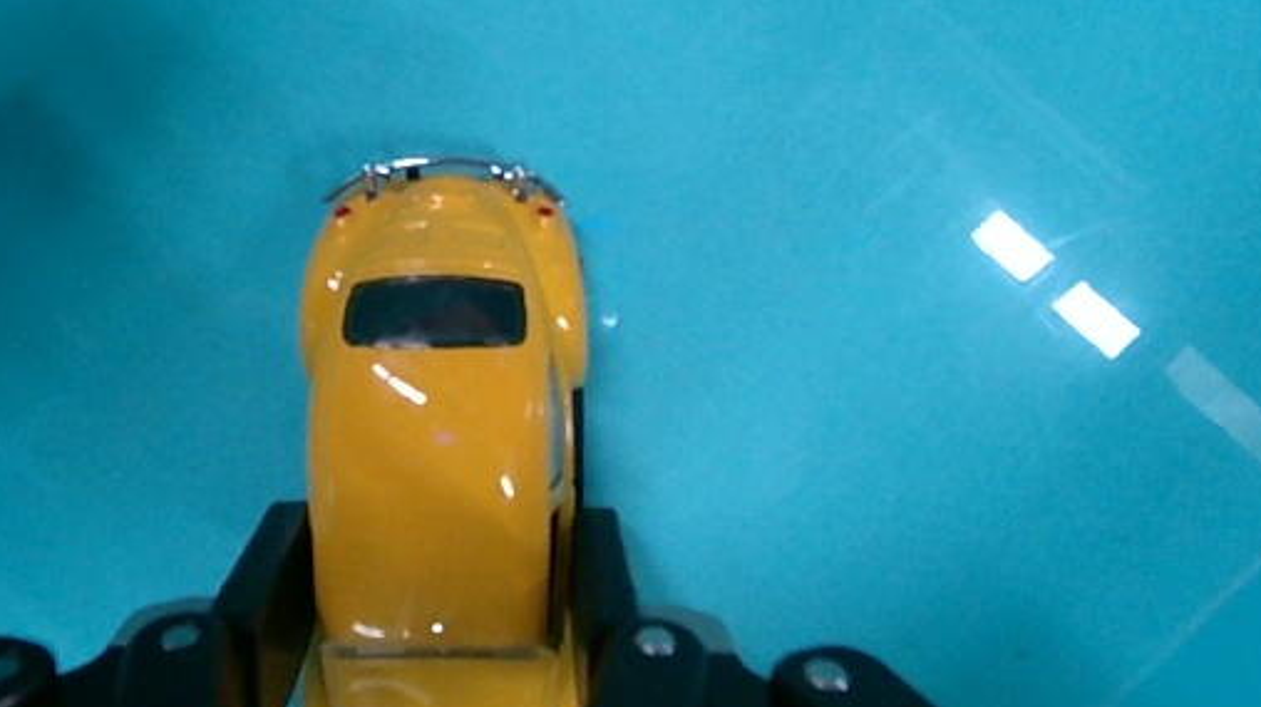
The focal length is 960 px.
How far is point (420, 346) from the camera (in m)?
0.14
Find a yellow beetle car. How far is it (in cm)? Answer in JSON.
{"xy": [445, 293], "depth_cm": 14.1}
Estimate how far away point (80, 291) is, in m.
0.18
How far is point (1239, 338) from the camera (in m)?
0.16
